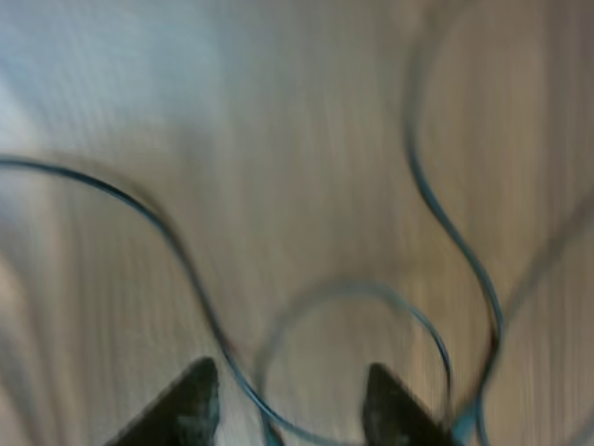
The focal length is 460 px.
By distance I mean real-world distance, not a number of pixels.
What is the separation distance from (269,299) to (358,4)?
0.526ft

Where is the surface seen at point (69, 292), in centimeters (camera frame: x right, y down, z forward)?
(-10.9, 3.3, 21.5)

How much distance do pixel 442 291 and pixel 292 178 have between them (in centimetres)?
12.4

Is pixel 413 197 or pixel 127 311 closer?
pixel 127 311

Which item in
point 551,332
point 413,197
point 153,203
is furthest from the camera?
point 551,332

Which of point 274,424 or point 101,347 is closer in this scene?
point 101,347

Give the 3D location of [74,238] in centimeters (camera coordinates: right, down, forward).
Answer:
(-10.3, 0.7, 21.0)

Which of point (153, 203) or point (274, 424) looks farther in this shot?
point (274, 424)

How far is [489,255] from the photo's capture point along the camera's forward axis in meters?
0.291

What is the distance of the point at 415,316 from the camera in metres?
0.283

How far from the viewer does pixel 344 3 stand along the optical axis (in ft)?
0.737

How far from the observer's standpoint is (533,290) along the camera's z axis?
0.310 metres

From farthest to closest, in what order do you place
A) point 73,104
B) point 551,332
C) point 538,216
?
point 551,332 > point 538,216 > point 73,104

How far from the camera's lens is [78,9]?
19.0 centimetres

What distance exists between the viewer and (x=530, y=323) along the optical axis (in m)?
0.317

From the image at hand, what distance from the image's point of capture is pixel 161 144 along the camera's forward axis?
0.699 feet

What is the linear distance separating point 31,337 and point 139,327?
4.9 cm

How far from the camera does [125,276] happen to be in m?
0.222

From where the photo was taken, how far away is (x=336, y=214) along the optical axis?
9.83 inches

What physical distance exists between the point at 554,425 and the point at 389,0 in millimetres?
334

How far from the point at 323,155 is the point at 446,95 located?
80mm

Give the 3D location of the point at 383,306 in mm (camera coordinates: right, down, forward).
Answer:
(52, 51, 274)

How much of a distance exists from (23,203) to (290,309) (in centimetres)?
14.2
